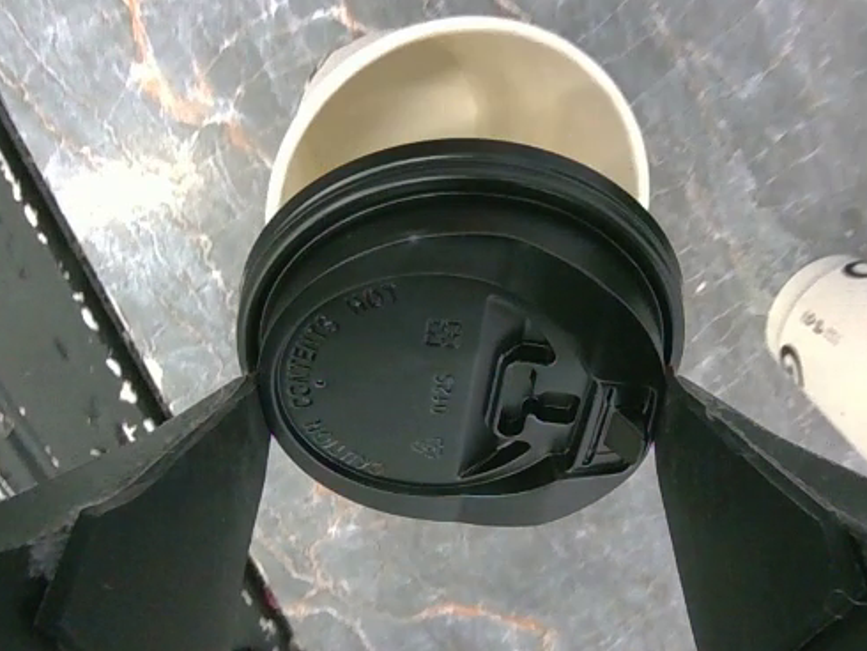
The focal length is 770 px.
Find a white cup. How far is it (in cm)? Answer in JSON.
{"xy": [453, 78], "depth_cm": 26.7}
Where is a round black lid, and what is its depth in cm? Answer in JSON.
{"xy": [459, 326], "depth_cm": 13.4}
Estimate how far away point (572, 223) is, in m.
0.133
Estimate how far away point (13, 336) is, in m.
0.268
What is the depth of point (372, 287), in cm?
12.8
